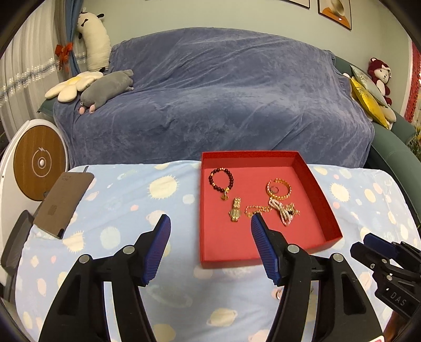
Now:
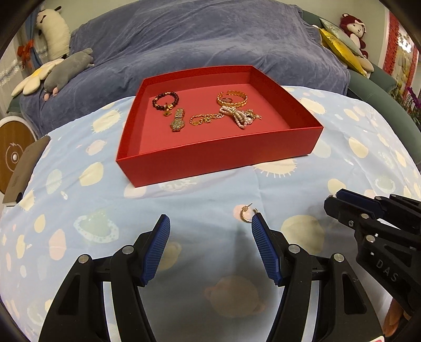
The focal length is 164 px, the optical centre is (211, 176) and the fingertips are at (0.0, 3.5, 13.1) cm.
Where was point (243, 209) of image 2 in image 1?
[278, 291]
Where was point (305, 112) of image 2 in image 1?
[334, 221]
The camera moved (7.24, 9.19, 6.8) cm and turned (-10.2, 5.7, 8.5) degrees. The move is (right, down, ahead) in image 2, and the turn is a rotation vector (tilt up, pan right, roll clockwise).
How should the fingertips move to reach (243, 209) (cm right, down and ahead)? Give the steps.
Match in image 1: (278, 291)
Lens distortion: too large to triangulate
Depth by eye ≈ 16.0 cm
Right of the camera ≈ 3.3 cm
Down from the camera ≈ 3.2 cm
Offset = (right, down, depth) - fingertips = (3.3, 3.2, 16.0) - (0.0, 3.5, 13.1) = (3.3, -0.3, 2.9) cm
If I closed now, would that point be between the fingertips? no
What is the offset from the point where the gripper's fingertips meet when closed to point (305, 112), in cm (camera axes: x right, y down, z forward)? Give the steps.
Match in image 1: (334, 221)
Lens distortion: too large to triangulate
Depth by eye ≈ 18.5 cm
Right of the camera ≈ 12.9 cm
Down from the camera ≈ -8.8 cm
Offset = (right, down, depth) - fingertips = (12.9, -8.8, 18.5) - (0.0, 3.5, 13.1) = (12.9, -12.3, 5.4) cm
If I closed now, would that point be between the fingertips? no
